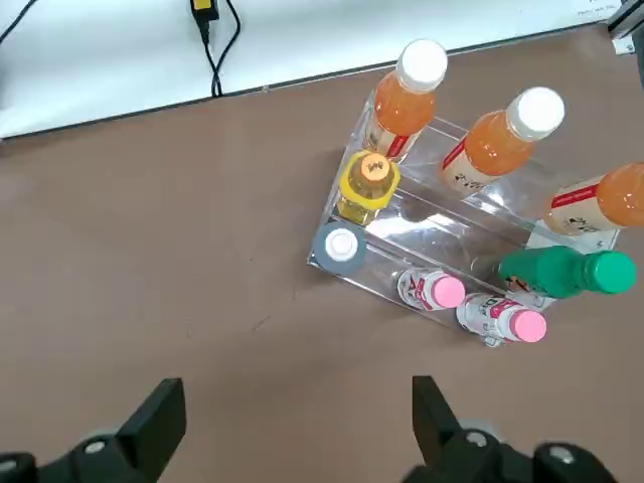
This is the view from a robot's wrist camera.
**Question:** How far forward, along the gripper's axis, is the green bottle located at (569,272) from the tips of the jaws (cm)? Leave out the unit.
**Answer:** 28.3

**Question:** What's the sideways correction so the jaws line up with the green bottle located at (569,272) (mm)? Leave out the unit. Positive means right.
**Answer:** 285

